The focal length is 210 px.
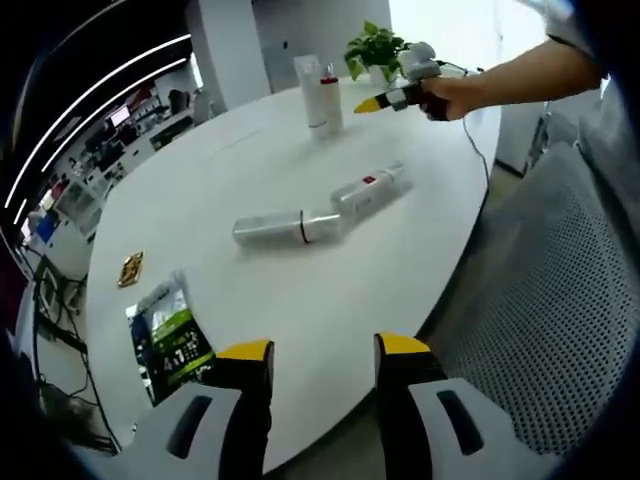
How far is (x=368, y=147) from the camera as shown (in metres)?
0.369

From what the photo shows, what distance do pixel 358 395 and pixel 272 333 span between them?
0.091m

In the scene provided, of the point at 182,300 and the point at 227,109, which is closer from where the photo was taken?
the point at 182,300

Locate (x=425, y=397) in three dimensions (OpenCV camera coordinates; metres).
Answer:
(0.035, 0.054, 0.052)

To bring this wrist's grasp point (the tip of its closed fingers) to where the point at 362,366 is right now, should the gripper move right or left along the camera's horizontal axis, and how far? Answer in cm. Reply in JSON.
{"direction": "right", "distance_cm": 3.3}

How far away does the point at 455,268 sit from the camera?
19.0 cm

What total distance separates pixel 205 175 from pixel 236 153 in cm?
9.3

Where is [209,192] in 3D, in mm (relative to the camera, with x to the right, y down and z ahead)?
(-208, -87, 340)

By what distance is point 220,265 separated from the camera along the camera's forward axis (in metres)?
0.228

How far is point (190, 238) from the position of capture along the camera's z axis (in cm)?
26.7

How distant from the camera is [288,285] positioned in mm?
202

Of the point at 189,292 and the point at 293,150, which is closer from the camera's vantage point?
the point at 189,292

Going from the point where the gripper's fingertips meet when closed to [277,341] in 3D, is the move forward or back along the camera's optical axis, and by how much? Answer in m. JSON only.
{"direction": "forward", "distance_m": 0.042}

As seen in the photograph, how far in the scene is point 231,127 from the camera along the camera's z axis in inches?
24.70

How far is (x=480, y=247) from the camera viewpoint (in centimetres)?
19.8

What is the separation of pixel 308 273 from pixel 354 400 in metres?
0.127

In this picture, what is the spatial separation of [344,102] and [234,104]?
237.2 centimetres

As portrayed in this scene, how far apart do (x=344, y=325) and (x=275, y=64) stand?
3.690 meters

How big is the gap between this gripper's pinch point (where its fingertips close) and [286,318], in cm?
6.7

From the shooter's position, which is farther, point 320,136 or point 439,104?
point 320,136

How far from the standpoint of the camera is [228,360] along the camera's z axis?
0.074m

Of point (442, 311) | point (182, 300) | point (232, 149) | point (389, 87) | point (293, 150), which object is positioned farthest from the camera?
point (389, 87)

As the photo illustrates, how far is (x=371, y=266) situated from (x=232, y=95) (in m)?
2.936

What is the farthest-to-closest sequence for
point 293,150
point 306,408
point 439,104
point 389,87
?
point 389,87, point 293,150, point 439,104, point 306,408

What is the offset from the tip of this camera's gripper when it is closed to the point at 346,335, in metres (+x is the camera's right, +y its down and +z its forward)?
(0.021, 0.029, 0.040)

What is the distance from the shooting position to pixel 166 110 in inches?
112.20

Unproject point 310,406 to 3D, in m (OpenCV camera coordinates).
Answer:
(-0.011, 0.129, 0.127)
